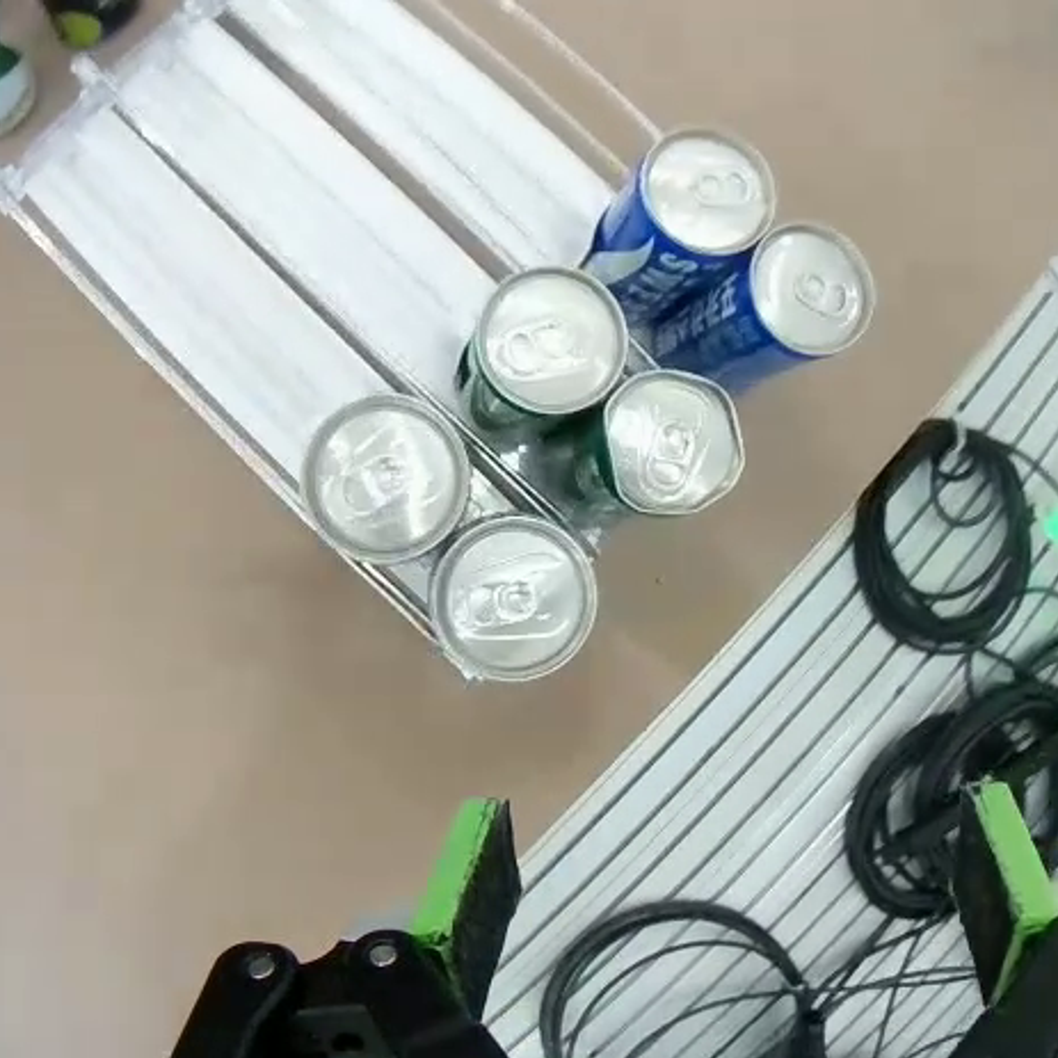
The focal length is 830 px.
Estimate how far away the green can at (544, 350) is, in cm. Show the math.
Actual span ≈ 5.4 cm
Opposite edges: (465, 350), (627, 350)
Apparent span = 627 − 465 = 162 px
Depth = focal length × actual span / apparent span = 830 × 5.4 / 162 = 27.7 cm
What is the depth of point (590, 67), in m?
0.405
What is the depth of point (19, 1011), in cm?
36.1
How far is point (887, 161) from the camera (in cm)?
44.7
